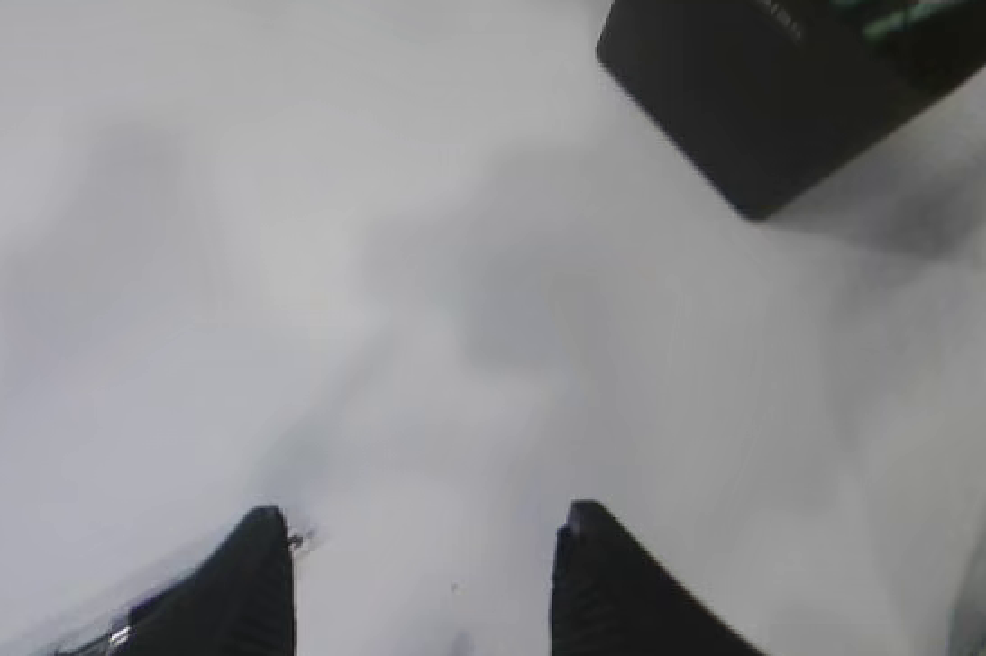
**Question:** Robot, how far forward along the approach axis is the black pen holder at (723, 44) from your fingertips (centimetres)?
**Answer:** 11.9 centimetres

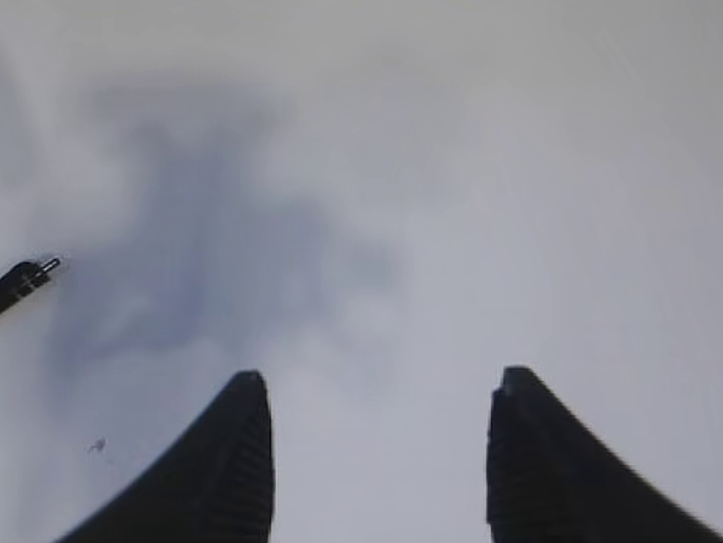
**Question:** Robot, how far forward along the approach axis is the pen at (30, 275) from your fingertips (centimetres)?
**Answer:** 25.4 centimetres

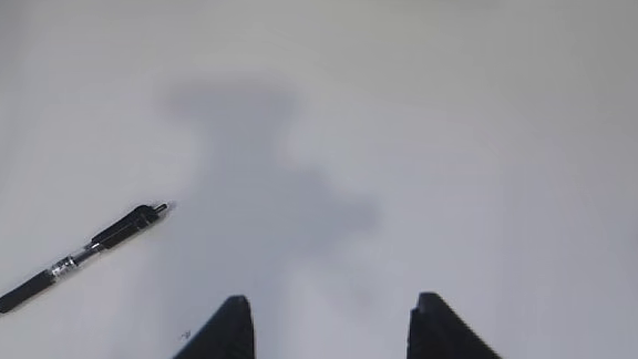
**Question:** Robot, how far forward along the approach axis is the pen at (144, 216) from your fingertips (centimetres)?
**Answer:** 26.6 centimetres

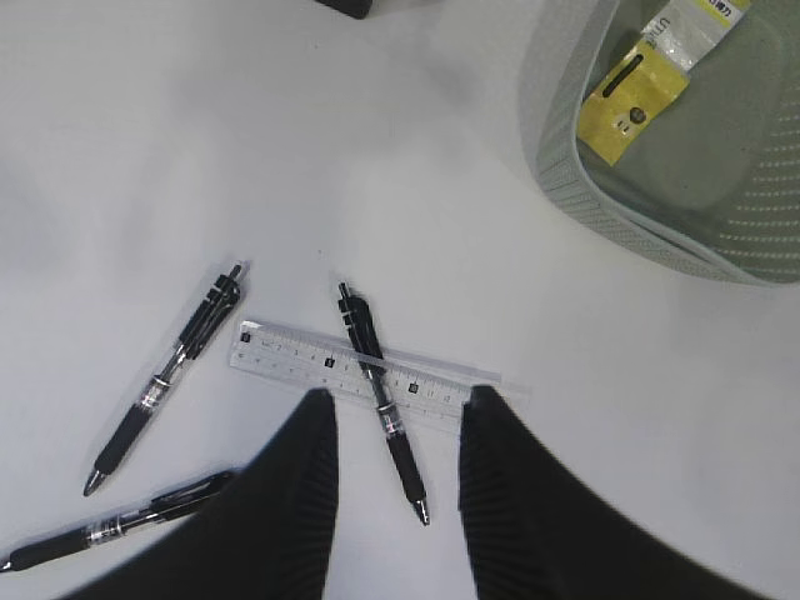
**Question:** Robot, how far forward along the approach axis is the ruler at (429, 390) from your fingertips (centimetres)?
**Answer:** 19.8 centimetres

